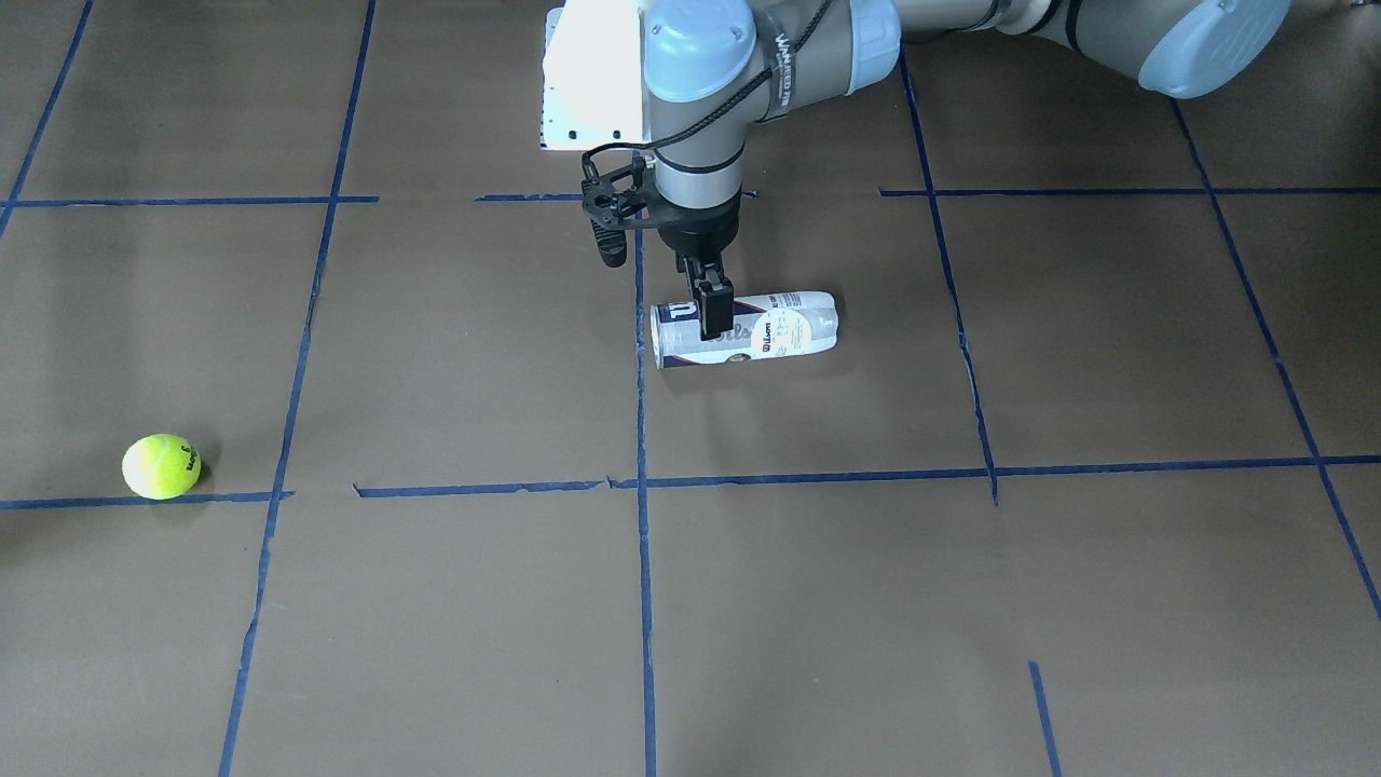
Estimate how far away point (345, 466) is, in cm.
82.2
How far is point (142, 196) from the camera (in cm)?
96.1
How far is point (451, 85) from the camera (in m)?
1.060
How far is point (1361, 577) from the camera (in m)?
0.821
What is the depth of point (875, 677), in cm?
75.7
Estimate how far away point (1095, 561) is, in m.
0.816
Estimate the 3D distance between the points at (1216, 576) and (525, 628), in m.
0.748
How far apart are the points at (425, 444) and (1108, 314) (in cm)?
85.7
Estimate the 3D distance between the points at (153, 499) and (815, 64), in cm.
79.7
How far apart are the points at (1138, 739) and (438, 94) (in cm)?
116.0
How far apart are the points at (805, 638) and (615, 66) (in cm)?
75.9
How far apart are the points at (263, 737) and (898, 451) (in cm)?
71.6
